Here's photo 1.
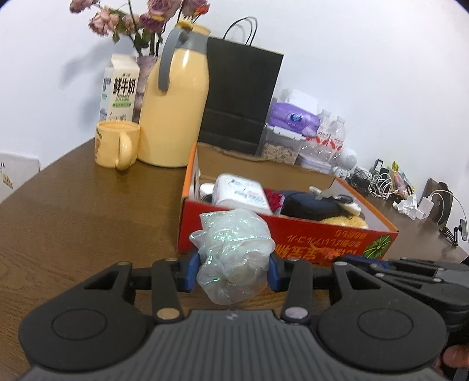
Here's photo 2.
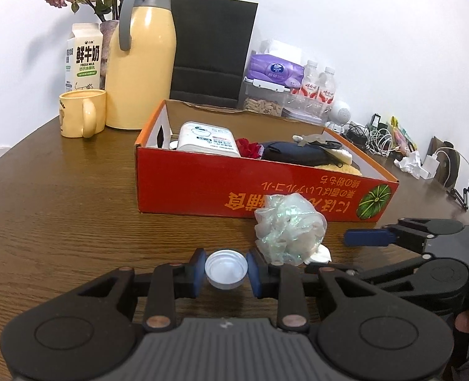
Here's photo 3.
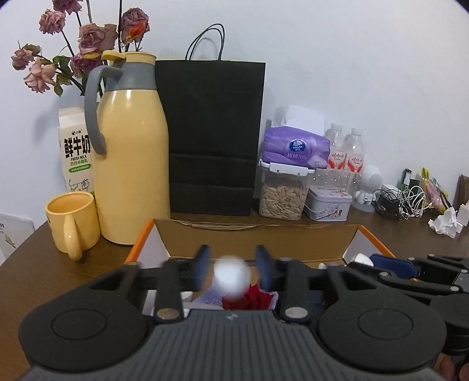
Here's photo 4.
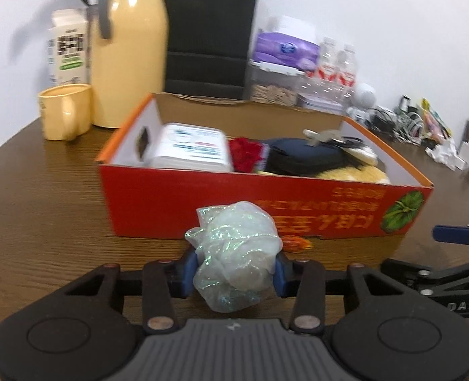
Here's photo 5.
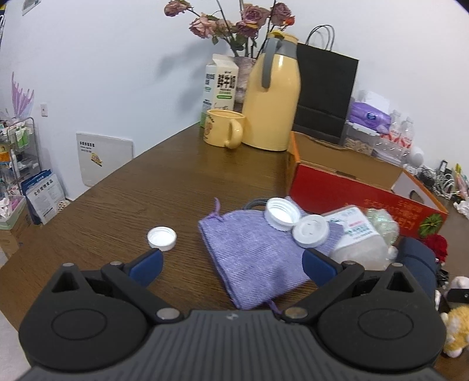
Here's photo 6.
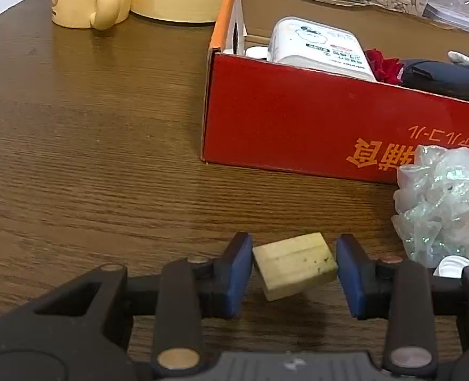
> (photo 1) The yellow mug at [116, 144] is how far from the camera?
Approximately 35.5 cm.
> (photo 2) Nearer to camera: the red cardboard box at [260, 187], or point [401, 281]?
It looks like point [401, 281] is nearer.
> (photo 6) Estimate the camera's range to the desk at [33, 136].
Somewhere near 23.6 cm.
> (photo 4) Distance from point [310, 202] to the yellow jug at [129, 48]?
Close to 34.5 cm.
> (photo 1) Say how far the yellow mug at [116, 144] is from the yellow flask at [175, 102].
It comes to 13.8 cm.
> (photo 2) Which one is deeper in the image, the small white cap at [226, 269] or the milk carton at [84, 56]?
The milk carton is farther.
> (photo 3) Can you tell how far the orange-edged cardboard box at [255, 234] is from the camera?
That's 30.7 cm.
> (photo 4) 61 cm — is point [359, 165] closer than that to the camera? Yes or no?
yes
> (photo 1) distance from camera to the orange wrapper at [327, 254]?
It's 26.1 cm away.
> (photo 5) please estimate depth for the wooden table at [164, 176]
The wooden table at [164, 176] sits about 35.0 cm away.
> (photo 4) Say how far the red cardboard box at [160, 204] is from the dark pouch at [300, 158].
Somewhere around 14.2 cm.
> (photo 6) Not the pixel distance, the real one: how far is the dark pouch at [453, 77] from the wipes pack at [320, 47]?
Best guess: 11.9 cm.
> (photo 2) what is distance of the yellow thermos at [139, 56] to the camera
I'd estimate 33.8 cm.
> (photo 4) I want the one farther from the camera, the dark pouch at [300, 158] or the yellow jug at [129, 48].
I think the yellow jug.
